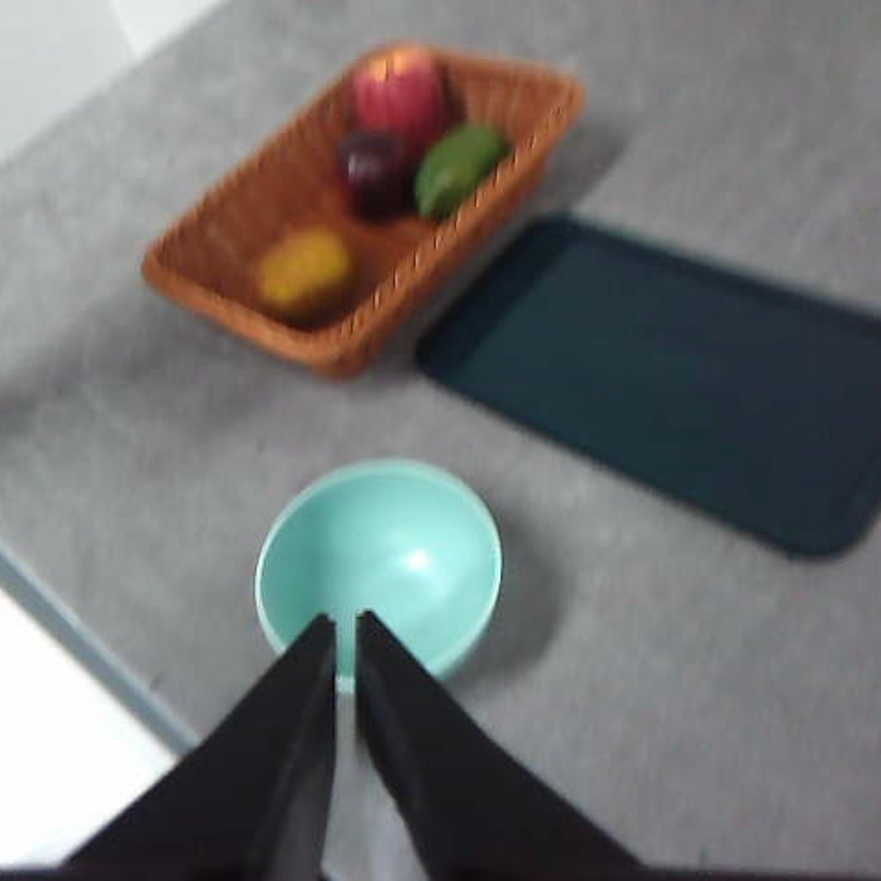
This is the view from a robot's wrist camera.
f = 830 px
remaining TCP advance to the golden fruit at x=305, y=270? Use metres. 0.435 metres
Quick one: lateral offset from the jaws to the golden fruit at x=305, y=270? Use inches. 0.9 inches to the left
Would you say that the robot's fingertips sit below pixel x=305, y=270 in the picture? yes
